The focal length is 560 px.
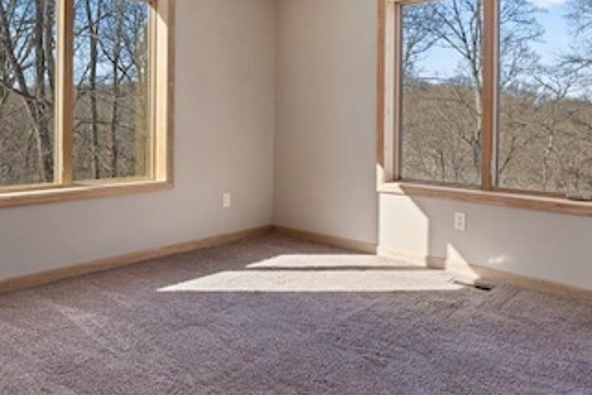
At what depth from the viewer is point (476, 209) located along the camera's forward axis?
4.17 m

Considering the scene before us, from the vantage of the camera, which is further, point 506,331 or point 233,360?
point 506,331

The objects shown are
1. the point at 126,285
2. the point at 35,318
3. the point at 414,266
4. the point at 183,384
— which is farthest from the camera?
the point at 414,266

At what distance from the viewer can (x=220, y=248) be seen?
4851 mm

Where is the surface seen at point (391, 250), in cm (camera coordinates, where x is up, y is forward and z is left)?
(-40, 466, -75)

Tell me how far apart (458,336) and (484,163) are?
62.6 inches

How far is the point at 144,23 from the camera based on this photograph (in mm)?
4326

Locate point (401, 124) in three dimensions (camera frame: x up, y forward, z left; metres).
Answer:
(0.62, 4.70, -0.86)

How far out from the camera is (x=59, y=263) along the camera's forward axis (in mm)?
3798

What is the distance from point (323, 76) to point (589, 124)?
2.13 m

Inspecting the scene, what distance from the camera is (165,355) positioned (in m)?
2.70

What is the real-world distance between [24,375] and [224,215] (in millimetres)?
2706

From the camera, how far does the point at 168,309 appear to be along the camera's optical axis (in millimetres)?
3316

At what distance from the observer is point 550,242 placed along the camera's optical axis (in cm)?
384

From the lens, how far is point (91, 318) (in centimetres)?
312

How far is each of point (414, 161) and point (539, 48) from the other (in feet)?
4.17

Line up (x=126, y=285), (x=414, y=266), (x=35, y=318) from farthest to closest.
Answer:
(x=414, y=266) > (x=126, y=285) > (x=35, y=318)

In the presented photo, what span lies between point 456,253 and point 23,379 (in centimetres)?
301

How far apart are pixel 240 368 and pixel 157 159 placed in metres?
2.33

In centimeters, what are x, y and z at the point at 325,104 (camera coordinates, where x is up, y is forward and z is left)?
(84, 498, -25)

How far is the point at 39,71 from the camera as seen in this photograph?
3671 millimetres

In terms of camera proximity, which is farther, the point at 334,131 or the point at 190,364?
the point at 334,131

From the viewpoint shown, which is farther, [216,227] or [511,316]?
[216,227]
